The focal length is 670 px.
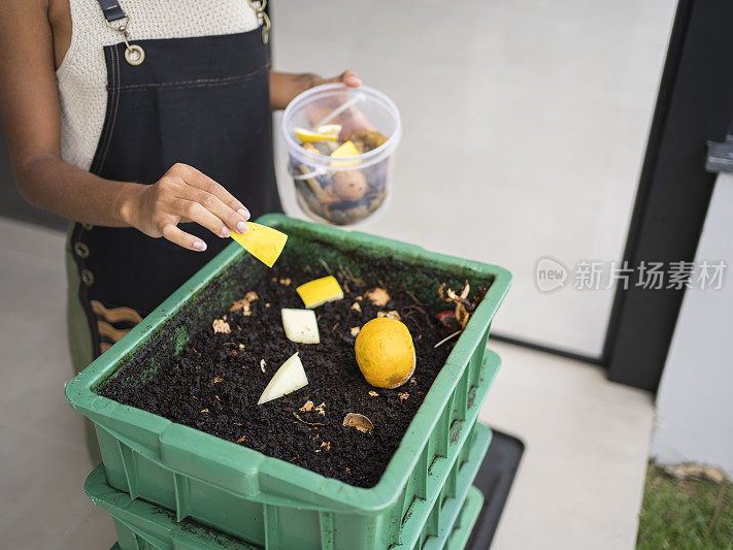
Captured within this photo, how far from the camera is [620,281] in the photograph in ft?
5.83

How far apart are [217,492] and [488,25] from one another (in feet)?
7.25

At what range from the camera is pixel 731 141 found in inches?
58.2

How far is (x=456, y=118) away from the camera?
8.19ft

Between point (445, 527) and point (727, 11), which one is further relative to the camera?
point (727, 11)

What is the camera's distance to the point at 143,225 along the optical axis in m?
0.88

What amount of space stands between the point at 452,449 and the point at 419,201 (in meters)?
1.50

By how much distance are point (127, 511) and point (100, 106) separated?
63 cm

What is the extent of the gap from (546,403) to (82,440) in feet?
4.08

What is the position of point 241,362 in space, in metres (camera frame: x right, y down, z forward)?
(-0.18, 0.13, 0.96)

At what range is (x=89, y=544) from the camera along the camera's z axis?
1.48m

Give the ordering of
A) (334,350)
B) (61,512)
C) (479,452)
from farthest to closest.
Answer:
1. (61,512)
2. (479,452)
3. (334,350)

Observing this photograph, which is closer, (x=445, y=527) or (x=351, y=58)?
(x=445, y=527)

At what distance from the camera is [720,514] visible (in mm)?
1611

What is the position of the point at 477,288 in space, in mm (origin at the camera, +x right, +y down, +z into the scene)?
(177, 21, 1069)

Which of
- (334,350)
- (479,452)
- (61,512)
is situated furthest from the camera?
(61,512)

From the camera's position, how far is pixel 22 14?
0.96m

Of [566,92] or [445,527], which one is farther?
[566,92]

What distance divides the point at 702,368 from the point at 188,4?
4.65ft

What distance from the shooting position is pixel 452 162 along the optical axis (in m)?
2.45

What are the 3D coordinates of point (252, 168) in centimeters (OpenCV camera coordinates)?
(-22, -21, 130)

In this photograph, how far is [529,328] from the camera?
207 cm

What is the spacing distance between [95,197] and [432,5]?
186 centimetres
